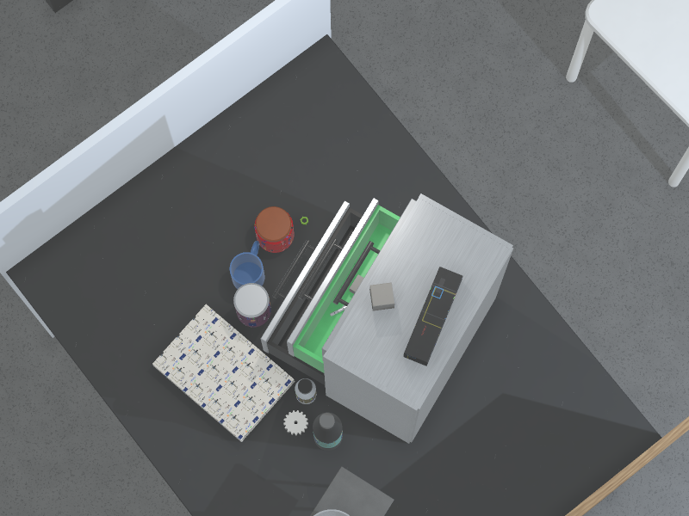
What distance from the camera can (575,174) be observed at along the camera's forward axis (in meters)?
4.875

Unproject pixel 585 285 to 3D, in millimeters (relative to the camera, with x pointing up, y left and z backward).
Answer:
(-69, -609, -4808)

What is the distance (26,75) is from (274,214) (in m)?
1.218

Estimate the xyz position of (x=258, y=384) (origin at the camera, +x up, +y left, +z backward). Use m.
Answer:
(-0.267, 0.180, -3.997)

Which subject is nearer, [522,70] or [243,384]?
[243,384]

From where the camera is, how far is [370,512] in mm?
3827

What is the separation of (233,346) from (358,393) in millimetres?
386

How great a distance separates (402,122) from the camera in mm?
4908

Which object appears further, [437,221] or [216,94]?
[216,94]

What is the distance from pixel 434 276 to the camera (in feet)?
11.831

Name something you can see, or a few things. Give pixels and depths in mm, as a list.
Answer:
- cube (381, 297): 3555 mm
- gear (293, 420): 3989 mm

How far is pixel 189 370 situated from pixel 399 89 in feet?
4.056

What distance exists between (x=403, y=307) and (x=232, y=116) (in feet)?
2.567

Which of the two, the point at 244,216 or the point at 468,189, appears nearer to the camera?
the point at 244,216

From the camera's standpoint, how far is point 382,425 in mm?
3958

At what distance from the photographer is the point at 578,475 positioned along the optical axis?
3.977 m

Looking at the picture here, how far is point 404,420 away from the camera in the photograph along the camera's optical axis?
12.283ft

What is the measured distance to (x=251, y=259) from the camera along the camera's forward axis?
4049 millimetres
